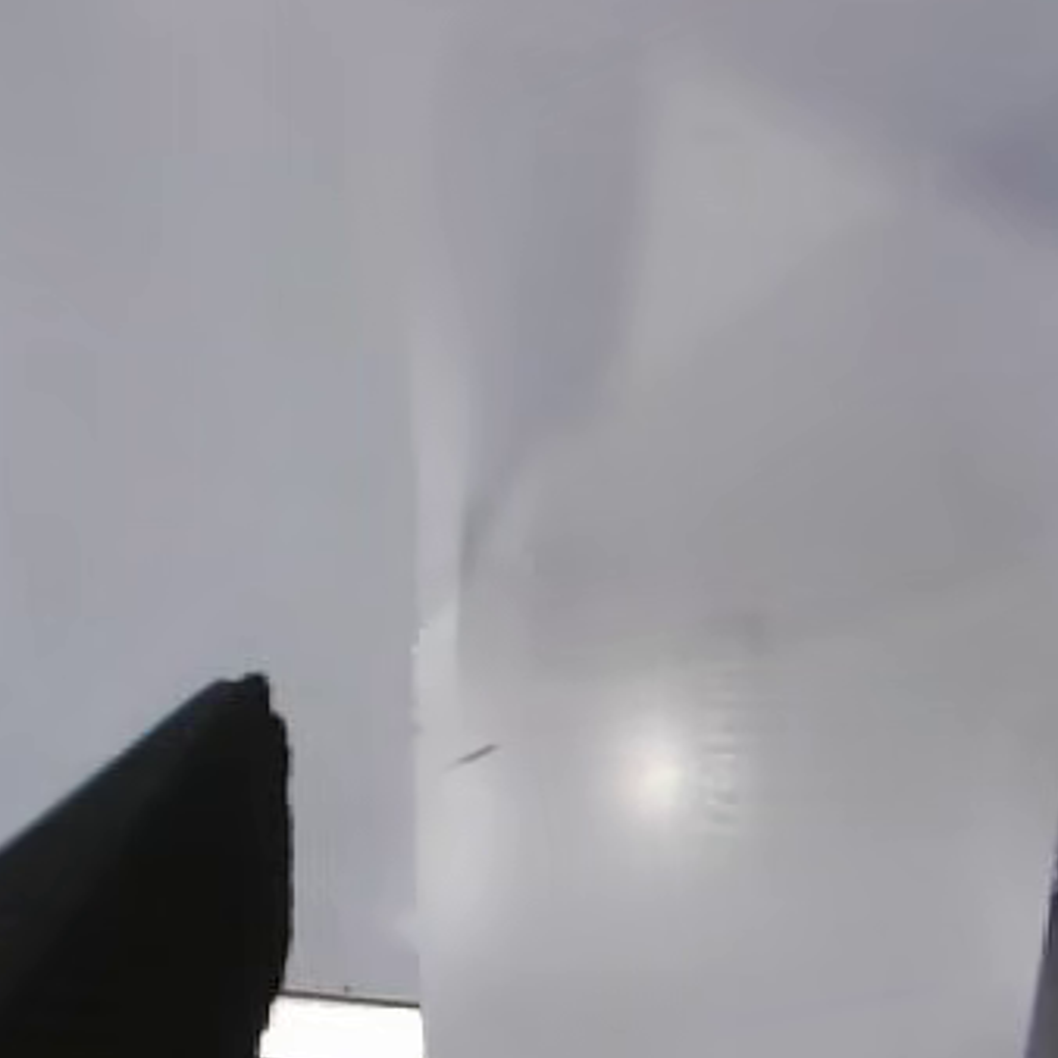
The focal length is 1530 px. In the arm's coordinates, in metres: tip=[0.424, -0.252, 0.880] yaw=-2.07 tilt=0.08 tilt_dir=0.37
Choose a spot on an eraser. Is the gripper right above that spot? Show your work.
Eraser: at (765, 571)
Going straight down, the gripper lands at: (720, 652)
Gap right in the image ≈ 0.004 m
Gap up in the image ≈ 0.008 m
Image right, in the arm's axes = (cos(yaw), sin(yaw)) = (cos(-2.07), sin(-2.07)) = (-0.479, -0.878)
Image up, in the arm's axes = (-sin(yaw), cos(yaw)) = (0.878, -0.479)
Move = gap right × image right + gap up × image up = 0.004 × (-0.479, -0.878) + 0.008 × (0.878, -0.479) = (0.005, -0.007) m
New position = tip + move = (0.424, -0.252) + (0.005, -0.007) = (0.429, -0.259) m
Length of the move = √(0.005² + (-0.007)²) = 0.009 m
Lined up (within 0.02 m)? 0.009 < 0.02, so yes
